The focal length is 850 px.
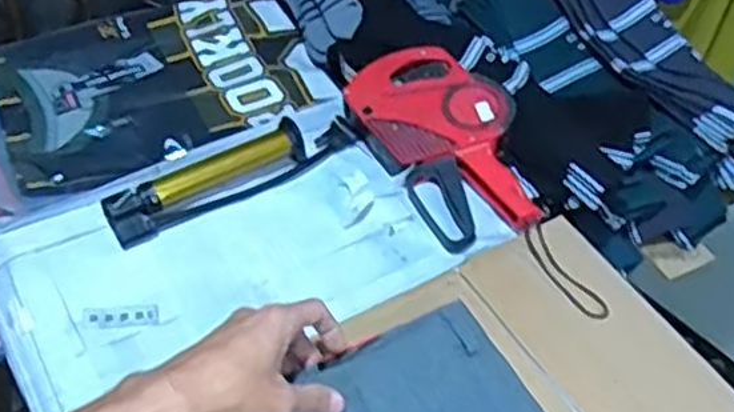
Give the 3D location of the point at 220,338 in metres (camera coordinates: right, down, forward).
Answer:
(-0.098, 0.088, 0.570)

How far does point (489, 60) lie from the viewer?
3.311ft

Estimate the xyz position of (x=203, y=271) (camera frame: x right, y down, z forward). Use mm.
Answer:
(-144, 57, 750)

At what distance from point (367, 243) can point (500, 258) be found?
12.2 centimetres

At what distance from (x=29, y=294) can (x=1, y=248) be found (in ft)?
0.184

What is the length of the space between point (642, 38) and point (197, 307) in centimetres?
68.2

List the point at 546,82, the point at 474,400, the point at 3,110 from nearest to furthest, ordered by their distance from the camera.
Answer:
the point at 474,400, the point at 3,110, the point at 546,82

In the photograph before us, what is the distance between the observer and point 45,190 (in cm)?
82.2

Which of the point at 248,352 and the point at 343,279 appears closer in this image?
the point at 248,352

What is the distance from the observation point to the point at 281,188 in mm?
815

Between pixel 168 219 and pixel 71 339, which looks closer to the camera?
pixel 71 339

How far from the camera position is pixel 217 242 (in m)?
0.770

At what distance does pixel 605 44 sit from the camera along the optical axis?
3.489 ft

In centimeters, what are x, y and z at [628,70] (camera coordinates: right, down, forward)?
(31.6, -16.4, 103.7)

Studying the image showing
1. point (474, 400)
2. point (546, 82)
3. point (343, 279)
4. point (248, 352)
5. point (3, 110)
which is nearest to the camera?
point (248, 352)

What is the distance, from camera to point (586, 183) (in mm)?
827

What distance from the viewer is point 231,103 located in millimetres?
953

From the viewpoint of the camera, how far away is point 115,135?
0.895 m

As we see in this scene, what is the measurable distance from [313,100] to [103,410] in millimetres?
531

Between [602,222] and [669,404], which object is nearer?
[669,404]

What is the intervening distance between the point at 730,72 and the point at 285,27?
877 millimetres

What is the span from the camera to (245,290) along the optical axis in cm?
74.3

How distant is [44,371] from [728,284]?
5.183 feet
